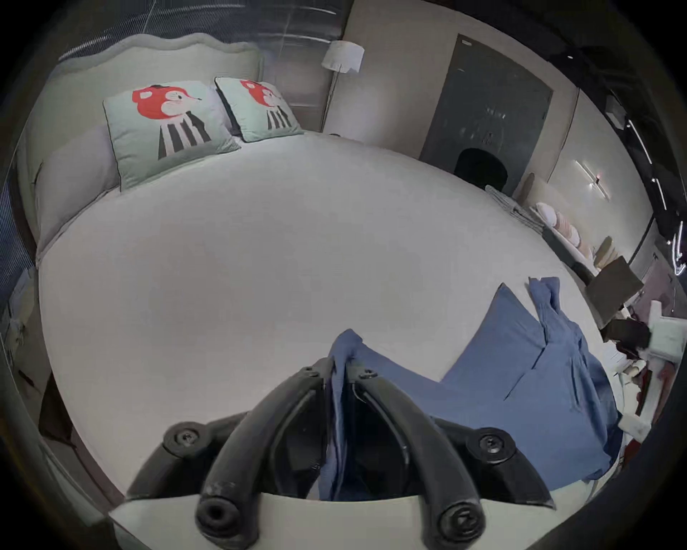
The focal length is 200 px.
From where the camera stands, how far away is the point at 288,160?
513mm

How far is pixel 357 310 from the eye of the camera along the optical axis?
19.8 centimetres

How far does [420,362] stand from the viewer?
0.167 metres

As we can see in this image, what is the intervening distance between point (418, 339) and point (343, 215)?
226 millimetres

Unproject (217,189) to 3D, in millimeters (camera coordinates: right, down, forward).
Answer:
(-248, -166, 326)

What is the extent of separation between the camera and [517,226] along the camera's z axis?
25.35 inches

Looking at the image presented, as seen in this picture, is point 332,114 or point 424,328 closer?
point 424,328

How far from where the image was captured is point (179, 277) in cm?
17.7

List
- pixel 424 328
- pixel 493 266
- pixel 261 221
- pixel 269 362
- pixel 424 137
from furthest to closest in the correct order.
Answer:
pixel 424 137 → pixel 493 266 → pixel 261 221 → pixel 424 328 → pixel 269 362

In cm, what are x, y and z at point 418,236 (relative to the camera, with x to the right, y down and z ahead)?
(12.7, -6.5, 32.7)

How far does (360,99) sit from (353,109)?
0.170 m

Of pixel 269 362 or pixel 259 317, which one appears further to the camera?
pixel 259 317

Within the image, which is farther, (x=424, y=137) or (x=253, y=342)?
(x=424, y=137)

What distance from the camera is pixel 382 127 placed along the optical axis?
2.141 meters

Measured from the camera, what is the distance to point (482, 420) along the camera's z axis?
0.121m

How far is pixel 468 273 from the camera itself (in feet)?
0.929

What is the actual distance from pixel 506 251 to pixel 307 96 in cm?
238.9

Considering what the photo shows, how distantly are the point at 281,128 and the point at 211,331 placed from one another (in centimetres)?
98.9

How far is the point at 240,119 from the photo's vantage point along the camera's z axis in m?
0.618

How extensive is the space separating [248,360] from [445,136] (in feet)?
9.668

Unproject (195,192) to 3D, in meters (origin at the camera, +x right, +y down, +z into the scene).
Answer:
(-0.294, -0.163, 0.310)

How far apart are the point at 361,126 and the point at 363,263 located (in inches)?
108.05

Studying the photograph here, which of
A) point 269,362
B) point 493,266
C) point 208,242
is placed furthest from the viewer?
point 493,266
